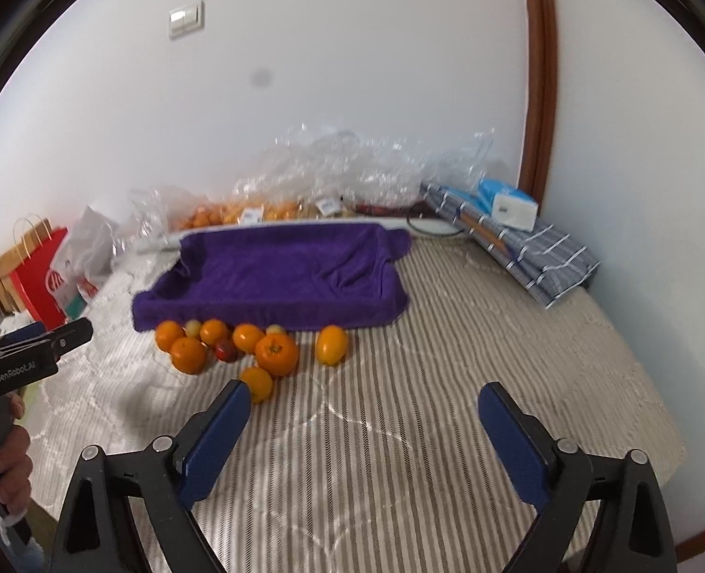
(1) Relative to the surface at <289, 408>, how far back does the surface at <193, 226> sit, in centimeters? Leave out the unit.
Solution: 28.9
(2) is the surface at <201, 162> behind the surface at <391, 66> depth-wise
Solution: yes
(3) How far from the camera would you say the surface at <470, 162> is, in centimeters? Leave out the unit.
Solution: 56.7
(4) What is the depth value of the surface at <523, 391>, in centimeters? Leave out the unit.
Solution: 24.5
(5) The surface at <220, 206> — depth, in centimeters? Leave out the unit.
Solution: 59.5
